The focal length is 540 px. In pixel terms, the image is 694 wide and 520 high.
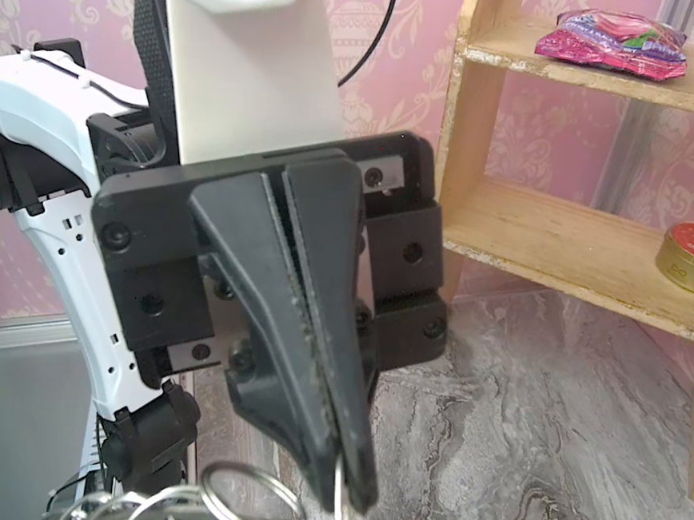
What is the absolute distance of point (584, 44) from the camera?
1.658 ft

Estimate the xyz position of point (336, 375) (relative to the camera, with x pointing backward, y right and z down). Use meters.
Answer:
(-0.101, -0.002, 0.020)

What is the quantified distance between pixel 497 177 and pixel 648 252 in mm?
227

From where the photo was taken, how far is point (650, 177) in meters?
0.890

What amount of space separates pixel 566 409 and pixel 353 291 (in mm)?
727

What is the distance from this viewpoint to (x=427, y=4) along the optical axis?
713 millimetres

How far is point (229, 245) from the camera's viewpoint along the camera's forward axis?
125 millimetres

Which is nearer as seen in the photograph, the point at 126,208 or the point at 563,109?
the point at 126,208

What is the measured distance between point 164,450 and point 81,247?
0.635 feet

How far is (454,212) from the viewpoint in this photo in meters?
0.716

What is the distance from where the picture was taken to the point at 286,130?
0.159 m

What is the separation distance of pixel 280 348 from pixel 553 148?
877mm

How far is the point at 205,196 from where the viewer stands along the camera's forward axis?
138 millimetres

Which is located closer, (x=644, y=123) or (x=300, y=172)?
(x=300, y=172)

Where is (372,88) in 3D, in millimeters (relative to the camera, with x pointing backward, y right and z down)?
(-756, 37, -226)

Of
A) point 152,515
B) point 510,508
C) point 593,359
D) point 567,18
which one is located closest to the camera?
point 152,515

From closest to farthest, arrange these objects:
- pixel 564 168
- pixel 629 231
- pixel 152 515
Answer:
pixel 152 515, pixel 629 231, pixel 564 168

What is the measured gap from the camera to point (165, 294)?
6.27 inches

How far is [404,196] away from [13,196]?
396 millimetres

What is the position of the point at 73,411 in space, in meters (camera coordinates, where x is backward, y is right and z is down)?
(-0.682, -0.347, 0.180)

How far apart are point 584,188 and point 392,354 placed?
88.4cm

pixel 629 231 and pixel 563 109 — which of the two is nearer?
pixel 629 231

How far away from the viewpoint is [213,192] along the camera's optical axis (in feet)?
0.455
